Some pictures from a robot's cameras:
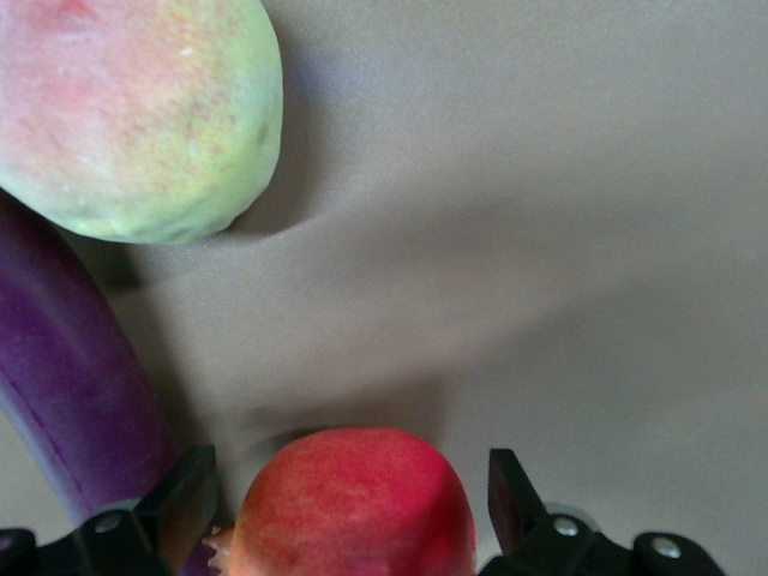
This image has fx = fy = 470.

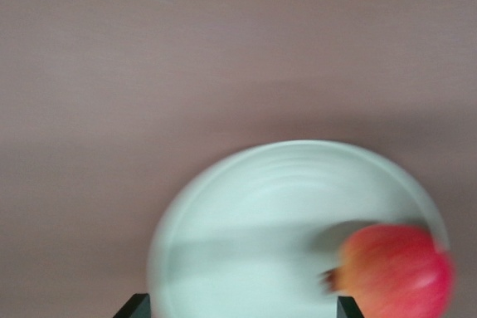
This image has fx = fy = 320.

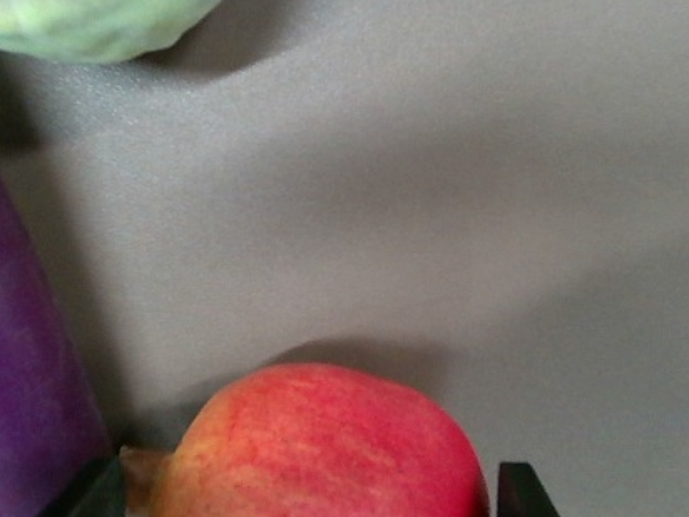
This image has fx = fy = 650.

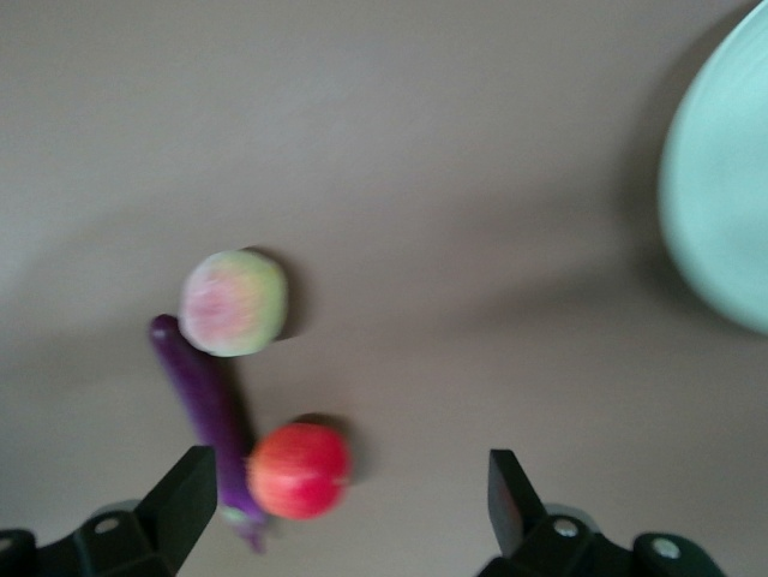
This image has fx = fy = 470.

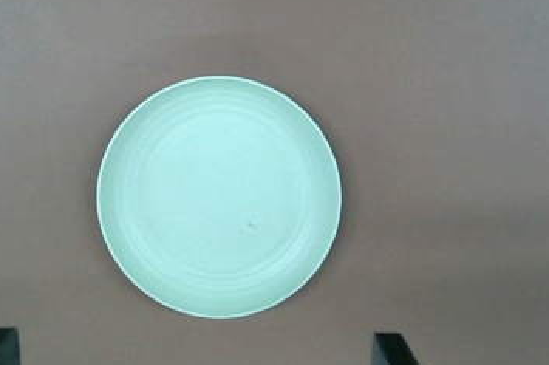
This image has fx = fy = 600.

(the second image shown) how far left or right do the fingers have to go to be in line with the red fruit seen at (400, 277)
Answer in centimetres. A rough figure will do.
right 10 cm
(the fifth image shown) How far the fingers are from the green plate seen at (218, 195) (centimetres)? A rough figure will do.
about 41 cm
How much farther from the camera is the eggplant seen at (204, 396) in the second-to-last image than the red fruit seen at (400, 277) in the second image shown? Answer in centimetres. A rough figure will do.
18 cm
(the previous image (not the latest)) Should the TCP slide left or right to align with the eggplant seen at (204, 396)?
left
